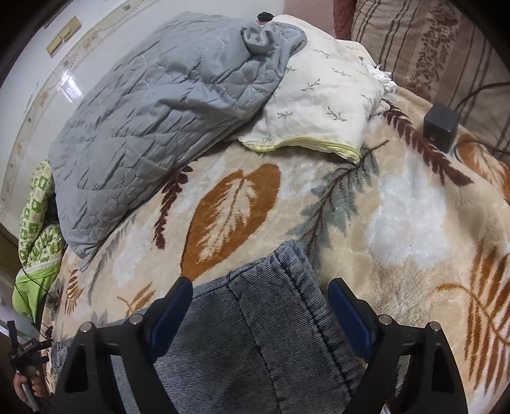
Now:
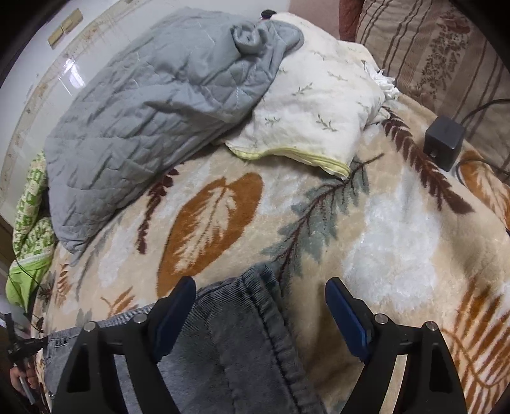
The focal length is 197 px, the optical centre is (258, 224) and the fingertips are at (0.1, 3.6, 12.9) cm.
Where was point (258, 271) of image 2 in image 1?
[290, 246]
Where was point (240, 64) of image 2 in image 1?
[251, 63]
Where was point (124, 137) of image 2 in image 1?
[139, 135]
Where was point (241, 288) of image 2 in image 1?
[274, 263]
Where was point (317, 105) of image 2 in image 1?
[327, 98]
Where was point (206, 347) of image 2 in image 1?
[239, 330]
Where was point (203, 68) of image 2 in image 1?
[217, 67]
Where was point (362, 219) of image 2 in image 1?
[377, 195]
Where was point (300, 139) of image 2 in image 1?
[313, 129]
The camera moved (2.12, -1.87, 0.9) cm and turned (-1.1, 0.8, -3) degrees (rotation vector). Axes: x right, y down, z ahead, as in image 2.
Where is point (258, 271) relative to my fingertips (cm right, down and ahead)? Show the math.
Match in image 1: (290, 246)
Lens distortion: small
Corrected for the turn = (290, 246) rotated by (1.1, -0.8, 3) degrees = (286, 244)
Parallax in x = 286 - 258 = 28 px
Pixels from centre = 286 - 258 = 28 px
Depth = (focal length · move right - pixels from centre · move ahead) / parallax = (197 · 2.12 - 28 · 0.9) / 28 = (417.64 - 25.2) / 28 = 392.44 / 28 = 14.0 cm
Right of the camera = (x - centre x) · depth / focal length = (258 - 258) · 14.0 / 197 = 0.0 cm
Down from the camera = (y - centre y) · depth / focal length = (271 - 224) · 14.0 / 197 = 3.3 cm
Offset = (right, down, depth) - fingertips = (0.0, 3.3, 14.0) - (0.1, 3.6, 12.9) = (-0.1, -0.3, 1.1) cm
Is that point where the fingertips would close? maybe
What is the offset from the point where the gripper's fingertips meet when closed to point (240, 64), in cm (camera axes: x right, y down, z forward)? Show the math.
Match in image 1: (251, 63)
Lens distortion: too large to triangulate
Depth ≈ 17.9 cm
Right of the camera ≈ -2.1 cm
Down from the camera ≈ -19.5 cm
Offset = (right, down, depth) - fingertips = (-2.1, -19.5, 17.9) - (0.1, 3.6, 12.9) = (-2.2, -23.1, 5.0) cm
Is that point where the fingertips would close? no
